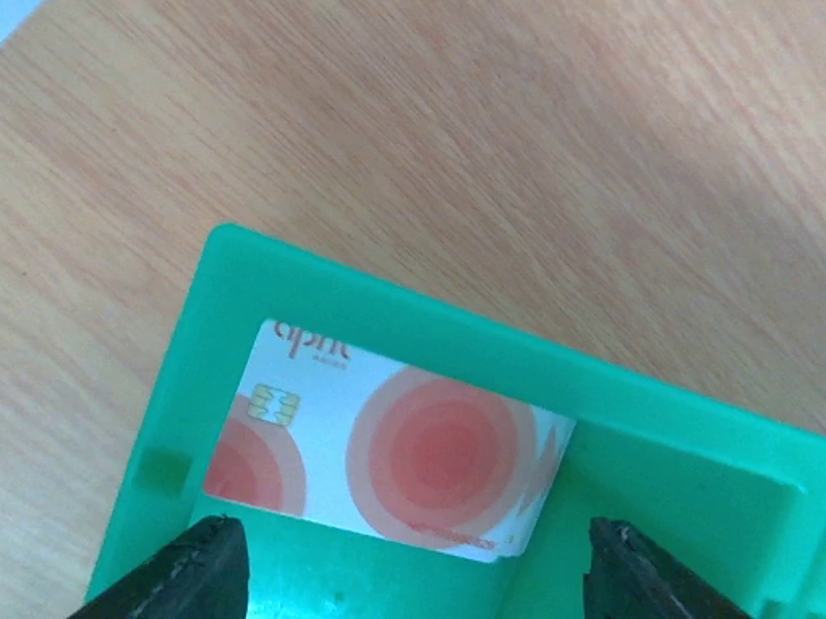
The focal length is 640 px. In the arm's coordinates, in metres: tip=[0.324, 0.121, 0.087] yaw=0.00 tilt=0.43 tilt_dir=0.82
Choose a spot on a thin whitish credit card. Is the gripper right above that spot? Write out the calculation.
Thin whitish credit card: pixel (345, 438)
Where the gripper would land: (335, 421)
Error right in the image ≈ 0.003 m
Error up in the image ≈ -0.005 m
Image right, in the arm's axes = (cos(yaw), sin(yaw)) = (cos(0.00), sin(0.00)) = (1.000, 0.000)
Image up, in the arm's axes = (-sin(yaw), cos(yaw)) = (0.000, 1.000)
Move = error right × image right + error up × image up = 0.003 × (1.000, 0.000) + (-0.005) × (0.000, 1.000) = (0.003, -0.005) m
Goal = tip + move = (0.324, 0.121) + (0.003, -0.005) = (0.327, 0.116) m
Length of the move = √(0.003² + (-0.005)²) = 0.006 m
Lined up (within 0.02 m)? 0.006 < 0.02, so yes
